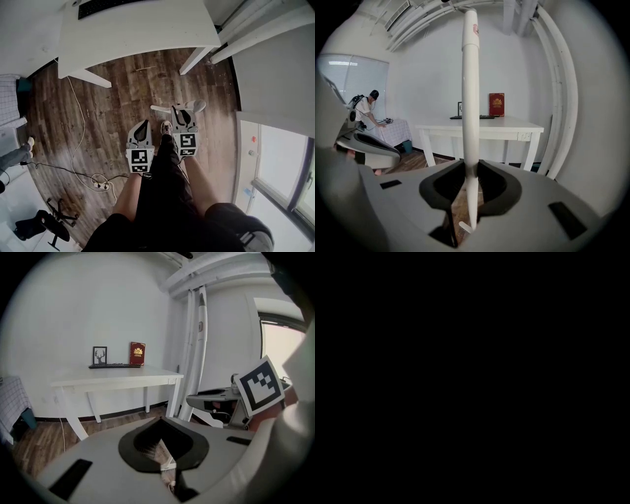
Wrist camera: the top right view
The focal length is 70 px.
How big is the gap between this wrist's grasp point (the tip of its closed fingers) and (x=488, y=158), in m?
1.01

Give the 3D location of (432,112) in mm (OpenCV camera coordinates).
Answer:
(-636, -191, 1097)

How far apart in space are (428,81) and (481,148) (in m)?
1.34

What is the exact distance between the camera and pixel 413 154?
50.50 inches

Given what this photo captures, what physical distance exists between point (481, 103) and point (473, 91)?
33.02 inches

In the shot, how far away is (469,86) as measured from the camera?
8.6 cm

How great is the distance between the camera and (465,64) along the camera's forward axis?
8.2 cm

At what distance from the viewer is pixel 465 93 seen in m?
0.09

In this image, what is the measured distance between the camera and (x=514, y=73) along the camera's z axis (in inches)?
28.28

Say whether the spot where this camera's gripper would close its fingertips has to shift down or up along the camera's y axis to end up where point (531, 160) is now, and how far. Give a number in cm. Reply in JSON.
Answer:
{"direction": "down", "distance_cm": 15.2}

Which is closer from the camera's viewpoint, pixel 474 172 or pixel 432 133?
pixel 474 172

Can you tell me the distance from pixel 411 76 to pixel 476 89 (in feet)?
6.12

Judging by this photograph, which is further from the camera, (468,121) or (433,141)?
(433,141)

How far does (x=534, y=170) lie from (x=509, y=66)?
144.8 centimetres

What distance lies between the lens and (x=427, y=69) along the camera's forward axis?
98.2 cm

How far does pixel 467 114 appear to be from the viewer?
0.299ft

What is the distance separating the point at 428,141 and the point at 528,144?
681mm

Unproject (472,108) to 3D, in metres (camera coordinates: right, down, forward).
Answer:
(0.000, -0.020, 0.090)

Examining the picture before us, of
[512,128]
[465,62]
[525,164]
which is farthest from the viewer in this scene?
[525,164]

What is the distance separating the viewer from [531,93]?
28.23 inches

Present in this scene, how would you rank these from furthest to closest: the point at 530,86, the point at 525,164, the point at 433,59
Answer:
the point at 433,59
the point at 530,86
the point at 525,164

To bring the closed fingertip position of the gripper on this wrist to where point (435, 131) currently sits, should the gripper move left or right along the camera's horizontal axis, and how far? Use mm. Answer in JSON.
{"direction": "left", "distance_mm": 243}

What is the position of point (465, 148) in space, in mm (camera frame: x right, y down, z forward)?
(-10, 32, 95)

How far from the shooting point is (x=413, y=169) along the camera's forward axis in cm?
87.3

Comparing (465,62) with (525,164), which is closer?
(465,62)

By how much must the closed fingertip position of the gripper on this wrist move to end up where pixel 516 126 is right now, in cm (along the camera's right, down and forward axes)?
(22.1, -4.4, 22.1)

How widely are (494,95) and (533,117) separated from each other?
0.57 meters
